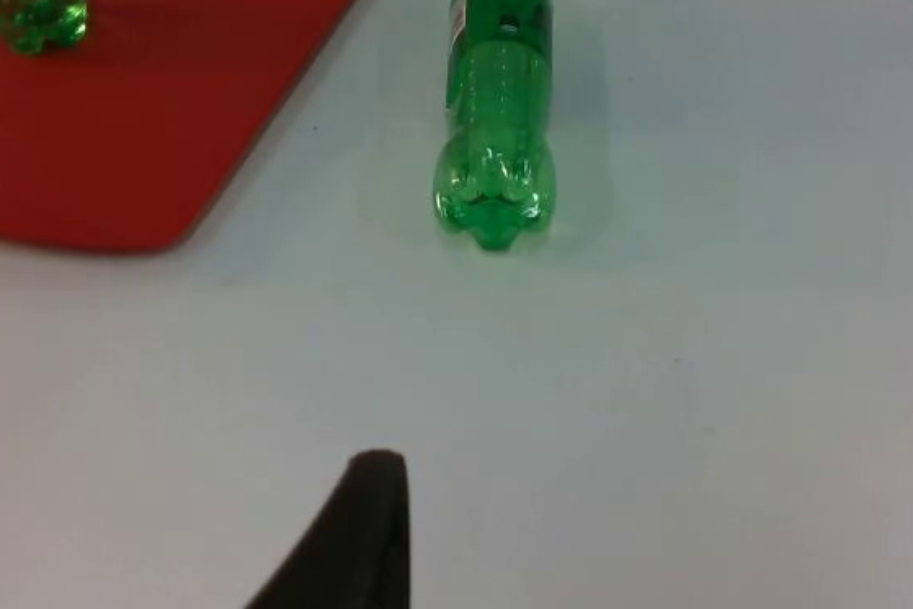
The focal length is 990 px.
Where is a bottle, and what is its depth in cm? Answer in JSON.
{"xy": [494, 177], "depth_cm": 47.5}
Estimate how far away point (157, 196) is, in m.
0.539
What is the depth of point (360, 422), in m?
0.445
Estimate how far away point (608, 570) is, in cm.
39.6
